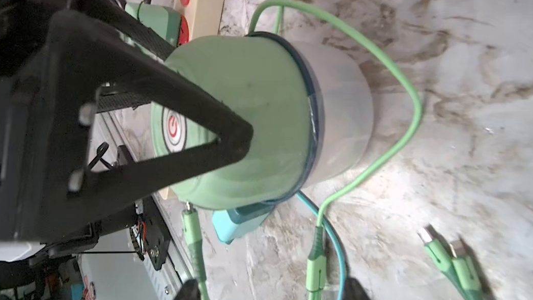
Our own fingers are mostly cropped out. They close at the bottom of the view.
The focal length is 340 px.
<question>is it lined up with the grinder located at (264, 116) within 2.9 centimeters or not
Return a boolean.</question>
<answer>true</answer>
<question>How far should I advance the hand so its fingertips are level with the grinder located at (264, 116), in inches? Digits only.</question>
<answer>2.8</answer>
